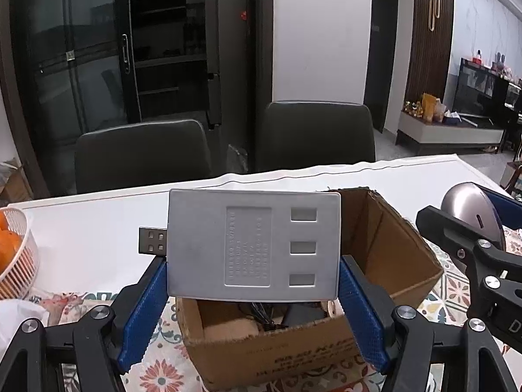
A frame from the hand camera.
Width across the flat grey charger, please. Answer: Around 4.8 centimetres, I'd say.
What's the distance from my viewpoint to the patterned cloth? Answer: About 24.3 centimetres from the camera.
How far is the white table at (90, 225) from where the picture was taken? Answer: Looks like 46.5 centimetres.
Of the open cardboard box and the flat grey charger, which one is farther from the camera? Answer: The open cardboard box is the more distant one.
I'm wondering how far the white table is from the open cardboard box at (386, 242). Answer: Roughly 51.6 centimetres in a straight line.
